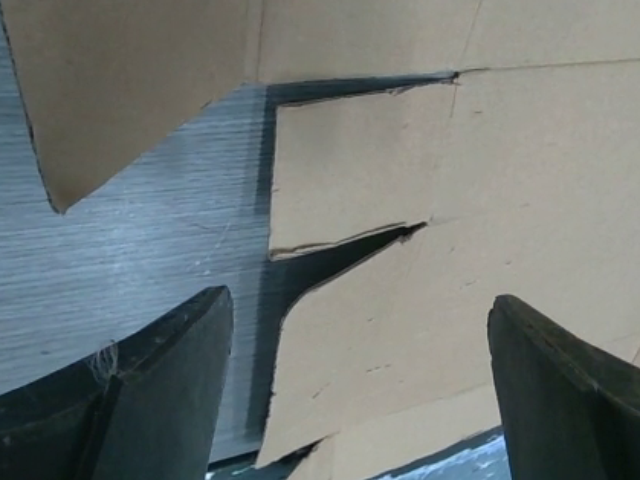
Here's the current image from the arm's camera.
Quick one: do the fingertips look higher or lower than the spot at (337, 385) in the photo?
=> In the photo, the fingertips appear higher than the spot at (337, 385).
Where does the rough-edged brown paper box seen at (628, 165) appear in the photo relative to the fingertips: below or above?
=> In the photo, the rough-edged brown paper box seen at (628, 165) is above the fingertips.
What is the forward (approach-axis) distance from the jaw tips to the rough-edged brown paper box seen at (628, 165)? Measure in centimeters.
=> 9.7 centimeters or so.
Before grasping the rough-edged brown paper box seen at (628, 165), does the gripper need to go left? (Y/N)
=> N
